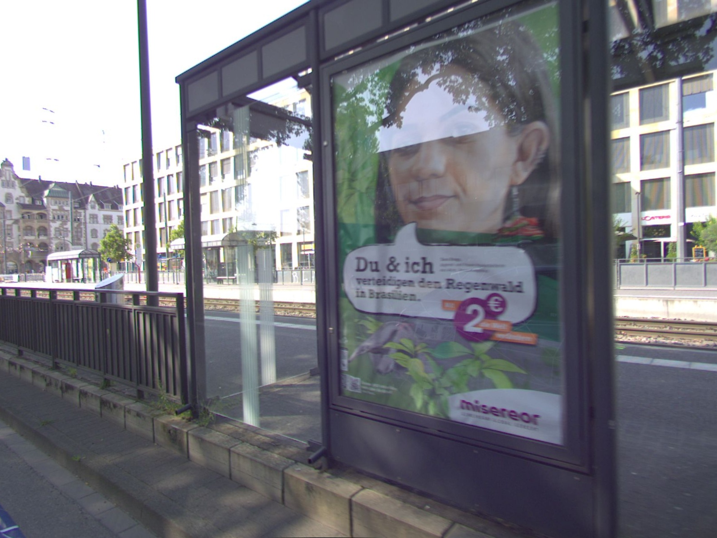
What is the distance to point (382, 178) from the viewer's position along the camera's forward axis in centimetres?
224

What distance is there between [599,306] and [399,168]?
41.0 inches

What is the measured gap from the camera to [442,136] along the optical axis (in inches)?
83.0

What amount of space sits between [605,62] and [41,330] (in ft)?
20.4

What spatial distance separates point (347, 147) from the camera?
2.35m

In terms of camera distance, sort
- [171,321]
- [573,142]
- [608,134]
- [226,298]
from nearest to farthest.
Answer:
[608,134] < [573,142] < [171,321] < [226,298]

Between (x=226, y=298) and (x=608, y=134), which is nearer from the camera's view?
(x=608, y=134)

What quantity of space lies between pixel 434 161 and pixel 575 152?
609mm

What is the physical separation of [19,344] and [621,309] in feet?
23.6

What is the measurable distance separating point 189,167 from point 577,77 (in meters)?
2.62

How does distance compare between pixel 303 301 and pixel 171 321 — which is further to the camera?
pixel 303 301

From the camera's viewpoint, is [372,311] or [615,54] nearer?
[615,54]

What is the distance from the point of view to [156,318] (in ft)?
31.6

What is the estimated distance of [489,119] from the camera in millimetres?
1931

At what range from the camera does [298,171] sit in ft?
8.01

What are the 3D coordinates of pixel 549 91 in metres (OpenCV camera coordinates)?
(0.72, -0.65, 1.75)

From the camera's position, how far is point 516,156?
6.25 ft

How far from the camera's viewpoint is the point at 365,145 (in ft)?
7.68

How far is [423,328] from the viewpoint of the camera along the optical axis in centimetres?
674

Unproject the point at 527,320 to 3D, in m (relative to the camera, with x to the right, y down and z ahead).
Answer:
(4.16, 1.23, 11.40)

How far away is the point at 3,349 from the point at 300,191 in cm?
4263

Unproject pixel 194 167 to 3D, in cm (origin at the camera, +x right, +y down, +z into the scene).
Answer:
(-125, -75, 332)

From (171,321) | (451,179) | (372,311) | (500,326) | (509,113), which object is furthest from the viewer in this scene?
(372,311)
